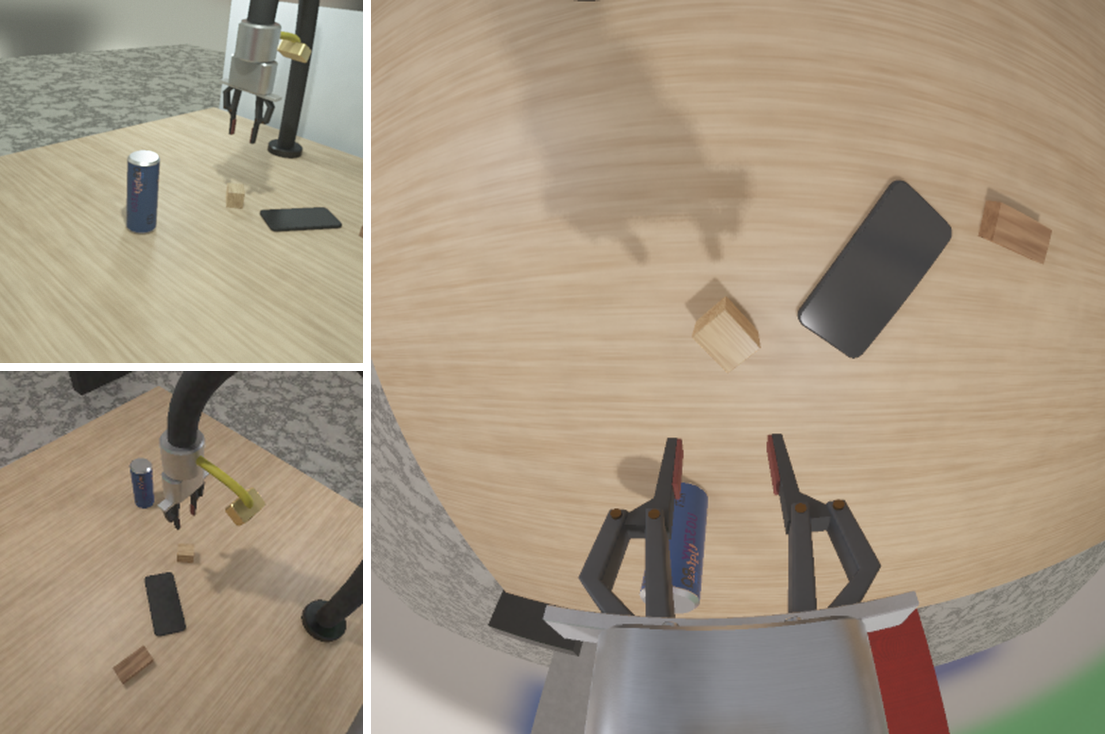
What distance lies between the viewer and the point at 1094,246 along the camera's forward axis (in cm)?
24.6

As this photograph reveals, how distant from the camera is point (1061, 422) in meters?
0.353

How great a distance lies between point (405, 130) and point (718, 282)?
13.92 inches

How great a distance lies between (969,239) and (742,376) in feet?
0.773

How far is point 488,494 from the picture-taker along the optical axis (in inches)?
15.62

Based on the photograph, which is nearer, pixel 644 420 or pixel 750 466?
pixel 644 420

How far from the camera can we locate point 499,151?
215mm

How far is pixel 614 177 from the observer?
0.235 meters

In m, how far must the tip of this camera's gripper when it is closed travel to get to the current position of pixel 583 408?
0.212

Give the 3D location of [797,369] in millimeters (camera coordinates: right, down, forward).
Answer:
(51, 2, 310)

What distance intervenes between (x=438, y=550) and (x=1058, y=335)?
3.065 m

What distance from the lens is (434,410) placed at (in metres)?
0.334

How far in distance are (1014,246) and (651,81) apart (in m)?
0.316

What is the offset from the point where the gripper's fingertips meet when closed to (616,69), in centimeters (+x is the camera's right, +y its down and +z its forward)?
(-8.0, -25.8, 2.3)

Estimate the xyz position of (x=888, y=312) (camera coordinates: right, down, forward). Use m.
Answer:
(0.123, -0.045, 0.278)

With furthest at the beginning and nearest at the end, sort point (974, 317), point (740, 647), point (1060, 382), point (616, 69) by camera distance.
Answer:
point (1060, 382) → point (974, 317) → point (616, 69) → point (740, 647)

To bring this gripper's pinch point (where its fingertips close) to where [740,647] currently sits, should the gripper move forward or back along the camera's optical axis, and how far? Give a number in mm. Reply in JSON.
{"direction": "back", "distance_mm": 98}

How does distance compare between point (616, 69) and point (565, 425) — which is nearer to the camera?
point (616, 69)

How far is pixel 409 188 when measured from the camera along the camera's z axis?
0.216 m

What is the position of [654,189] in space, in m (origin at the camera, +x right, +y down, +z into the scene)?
(-0.060, -0.131, 0.241)

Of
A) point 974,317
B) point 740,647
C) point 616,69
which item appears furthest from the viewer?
point 974,317

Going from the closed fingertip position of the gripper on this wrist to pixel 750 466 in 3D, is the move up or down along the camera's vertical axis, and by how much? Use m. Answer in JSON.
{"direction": "down", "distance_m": 0.065}

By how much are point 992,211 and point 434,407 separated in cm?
61.6

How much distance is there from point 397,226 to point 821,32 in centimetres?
42.4

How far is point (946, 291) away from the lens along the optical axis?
27.7 centimetres

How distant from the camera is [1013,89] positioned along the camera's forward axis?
0.187 metres

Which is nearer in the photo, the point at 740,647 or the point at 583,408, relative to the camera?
the point at 740,647
